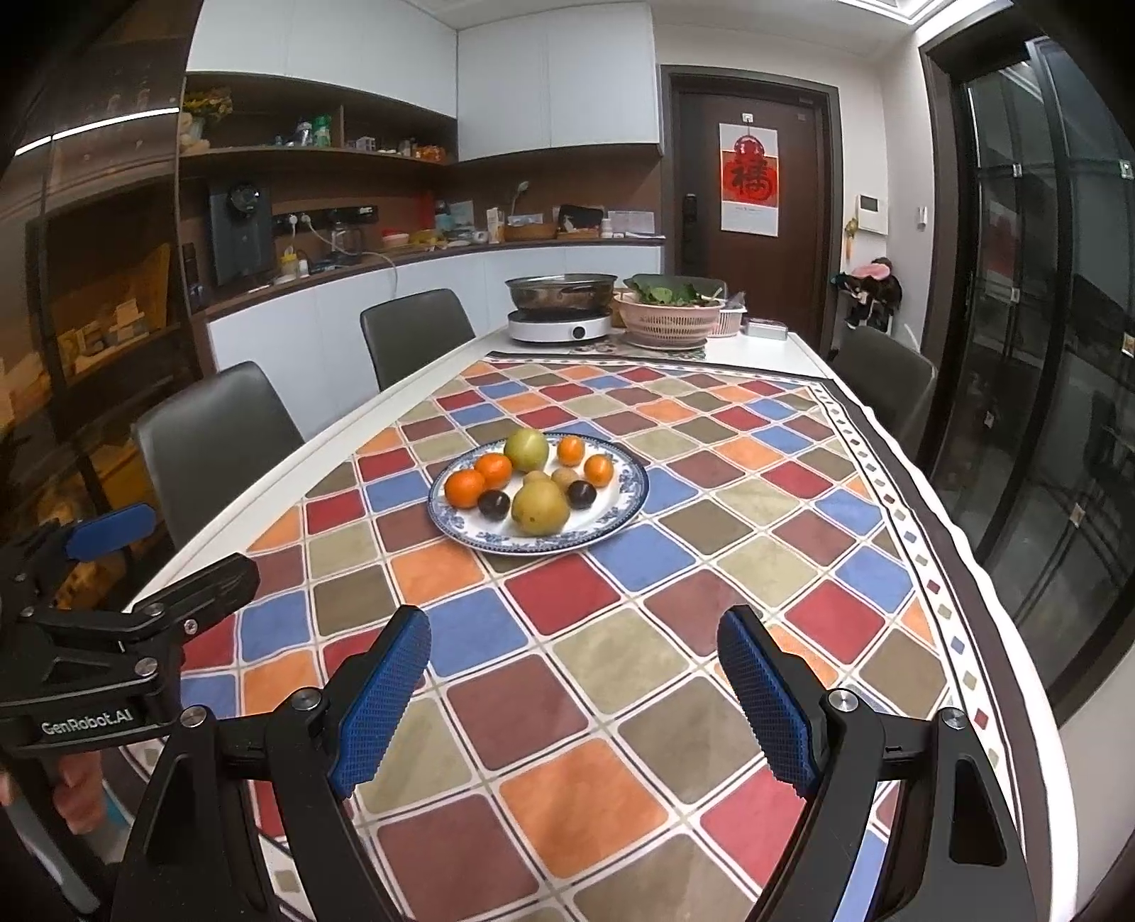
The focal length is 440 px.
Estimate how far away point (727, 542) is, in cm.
36.6
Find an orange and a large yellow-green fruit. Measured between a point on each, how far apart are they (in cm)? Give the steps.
Orange: at (462, 484), depth ≈ 40.1 cm
Large yellow-green fruit: at (541, 510), depth ≈ 35.8 cm
Gap in the image plane ≈ 8.0 cm
Depth gap = 40.1 - 35.8 = 4.3 cm
Total distance = sqrt(gap in the image plane^2 + depth gap^2) = sqrt(8.0^2 + 4.3^2) = 9.1 cm
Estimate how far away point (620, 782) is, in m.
0.20
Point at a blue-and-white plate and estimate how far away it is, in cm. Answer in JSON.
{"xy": [616, 503], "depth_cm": 40.8}
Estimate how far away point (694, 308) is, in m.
0.79
